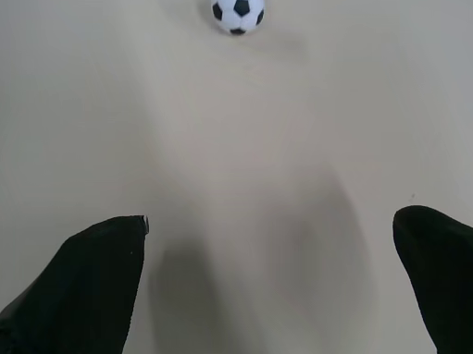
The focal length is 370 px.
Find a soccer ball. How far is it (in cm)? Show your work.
Location: (237, 3)
Endpoints: (212, 9), (263, 9)
Span in pixels = 263 - 212 = 51 px
Real span ≈ 2.2 cm
Distance = focal length · real span / span in pixels = 370 · 2.2 / 51 = 16.0 cm
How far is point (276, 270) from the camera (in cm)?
12.3
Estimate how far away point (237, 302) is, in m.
0.12
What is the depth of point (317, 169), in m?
0.14
